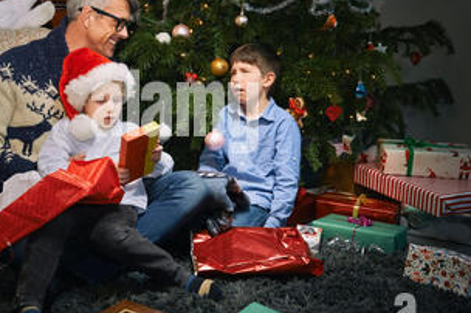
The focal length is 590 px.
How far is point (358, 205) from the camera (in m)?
2.768
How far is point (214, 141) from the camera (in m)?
2.506
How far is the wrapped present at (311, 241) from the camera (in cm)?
243.4
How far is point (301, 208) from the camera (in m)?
2.795
